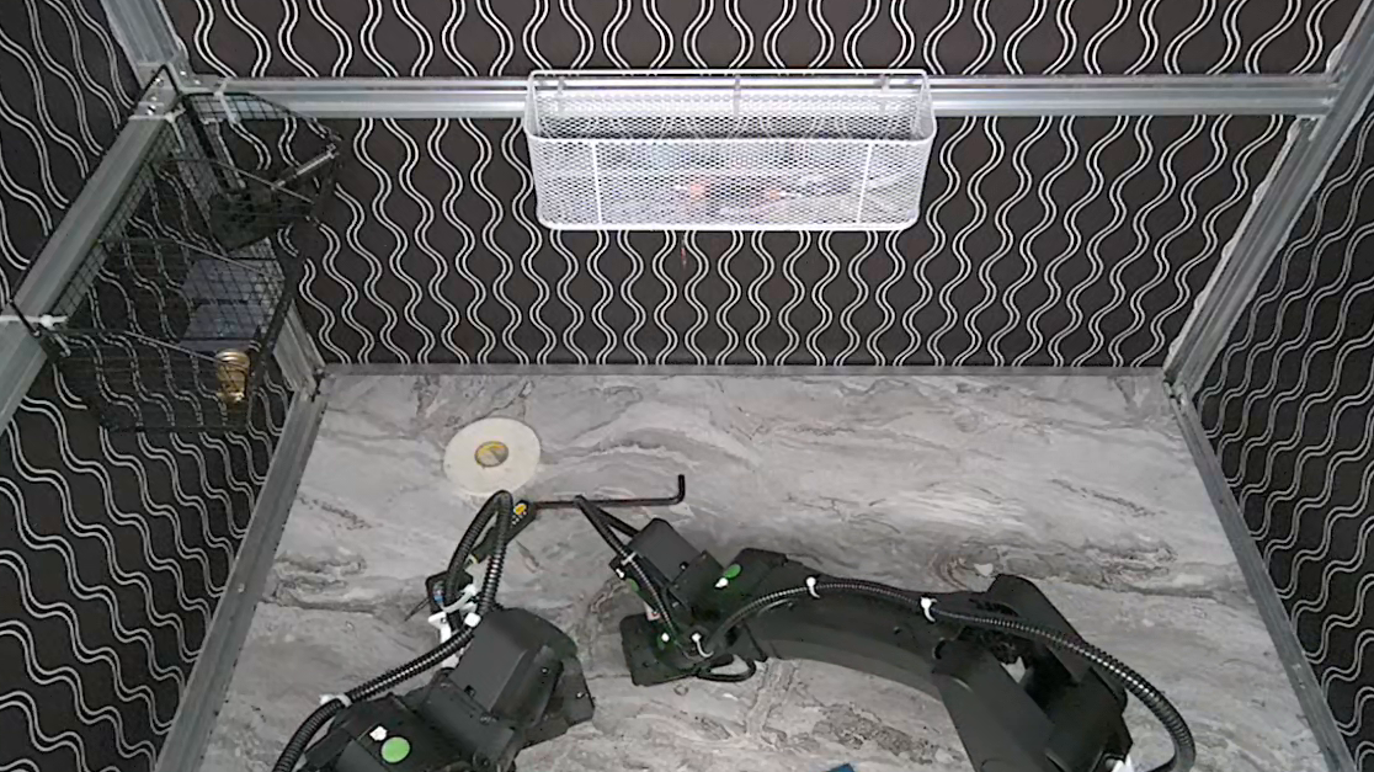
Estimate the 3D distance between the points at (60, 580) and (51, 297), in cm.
24.6
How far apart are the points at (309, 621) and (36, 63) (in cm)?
56.9
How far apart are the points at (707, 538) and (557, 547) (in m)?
0.173
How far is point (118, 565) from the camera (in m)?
0.867
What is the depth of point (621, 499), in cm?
109.6
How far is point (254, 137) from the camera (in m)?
1.002
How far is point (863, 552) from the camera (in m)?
1.053
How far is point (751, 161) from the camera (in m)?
0.620
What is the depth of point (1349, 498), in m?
0.929
